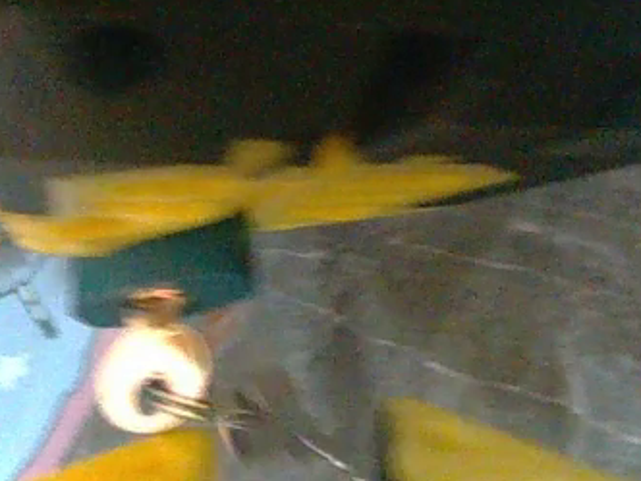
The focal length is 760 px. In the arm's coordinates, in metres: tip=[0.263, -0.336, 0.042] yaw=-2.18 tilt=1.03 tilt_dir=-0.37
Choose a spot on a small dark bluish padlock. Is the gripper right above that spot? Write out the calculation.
Small dark bluish padlock: pixel (170, 267)
Spot straight below the gripper: (372, 476)
Offset right in the picture ~ -0.008 m
Offset up in the picture ~ 0.018 m
Picture right, in the arm's axes = (cos(yaw), sin(yaw)) = (cos(-2.18), sin(-2.18)) = (-0.572, -0.820)
Picture up, in the arm's axes = (-sin(yaw), cos(yaw)) = (0.820, -0.572)
Move = offset right * picture right + offset up * picture up = -0.008 * (-0.572, -0.820) + 0.018 * (0.820, -0.572) = (0.019, -0.004) m
Goal = tip + move = (0.263, -0.336) + (0.019, -0.004) = (0.282, -0.340) m
Length of the move = sqrt(0.019**2 + (-0.004)**2) = 0.019 m
Lined up (within 0.02 m)? 0.019 < 0.02, so yes
